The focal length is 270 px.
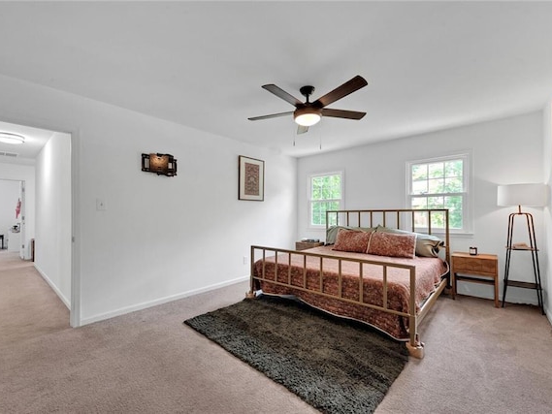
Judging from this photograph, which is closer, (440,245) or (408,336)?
(408,336)

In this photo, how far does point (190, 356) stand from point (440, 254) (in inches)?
148

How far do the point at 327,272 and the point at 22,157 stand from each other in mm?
6808

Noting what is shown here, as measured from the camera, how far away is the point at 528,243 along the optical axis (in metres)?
3.49

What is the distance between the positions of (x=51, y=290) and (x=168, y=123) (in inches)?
125

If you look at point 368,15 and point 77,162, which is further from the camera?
point 77,162

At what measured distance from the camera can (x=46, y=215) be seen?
4628 millimetres

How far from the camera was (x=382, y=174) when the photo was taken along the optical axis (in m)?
4.73

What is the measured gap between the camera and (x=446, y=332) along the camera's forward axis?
2694 millimetres

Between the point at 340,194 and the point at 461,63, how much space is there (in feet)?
10.3

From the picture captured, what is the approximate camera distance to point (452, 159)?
13.4 ft

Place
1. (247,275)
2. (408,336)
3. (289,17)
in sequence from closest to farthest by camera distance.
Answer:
(289,17) < (408,336) < (247,275)

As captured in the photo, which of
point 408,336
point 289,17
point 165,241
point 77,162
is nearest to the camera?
point 289,17

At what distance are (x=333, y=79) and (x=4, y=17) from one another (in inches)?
93.6

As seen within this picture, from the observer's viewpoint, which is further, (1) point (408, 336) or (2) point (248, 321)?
(2) point (248, 321)

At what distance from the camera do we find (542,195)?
3.12m

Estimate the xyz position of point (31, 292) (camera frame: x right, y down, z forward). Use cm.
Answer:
(-369, 128, 391)

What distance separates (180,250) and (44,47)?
100 inches

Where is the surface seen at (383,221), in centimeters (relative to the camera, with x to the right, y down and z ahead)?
(180, 24, 460)

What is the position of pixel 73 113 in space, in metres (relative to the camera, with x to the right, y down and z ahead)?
(-2.11, -0.97, 2.71)

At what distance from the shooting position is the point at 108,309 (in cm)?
296

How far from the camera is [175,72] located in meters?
2.32

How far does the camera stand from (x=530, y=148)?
3527 mm
